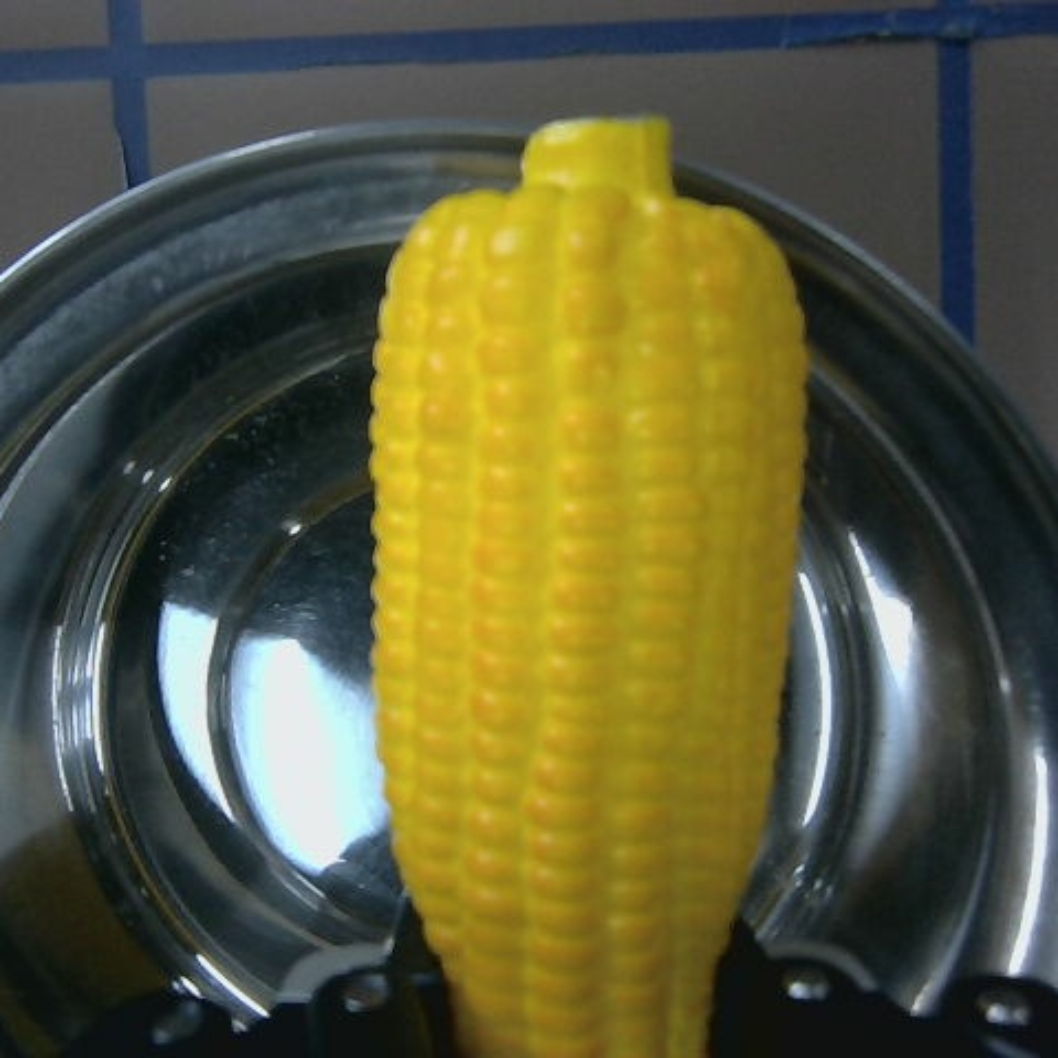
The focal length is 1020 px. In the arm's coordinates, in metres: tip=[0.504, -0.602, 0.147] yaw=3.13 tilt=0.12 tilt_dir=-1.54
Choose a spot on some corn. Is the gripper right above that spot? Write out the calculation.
Corn: at (591, 358)
Where the gripper would land: (556, 900)
Offset right in the image ~ 0.002 m
Offset up in the image ~ 0.076 m
Image right, in the arm's axes = (cos(yaw), sin(yaw)) = (cos(3.13), sin(3.13)) = (-1.000, 0.012)
Image up, in the arm's axes = (-sin(yaw), cos(yaw)) = (-0.012, -1.000)
Move = offset right * image right + offset up * image up = 0.002 * (-1.000, 0.012) + 0.076 * (-0.012, -1.000) = (-0.003, -0.076) m
New position = tip + move = (0.504, -0.602) + (-0.003, -0.076) = (0.501, -0.678) m
Distance to move = sqrt((-0.003)**2 + (-0.076)**2) = 0.076 m
Lined up (within 0.02 m)? 0.076 >= 0.02, so no
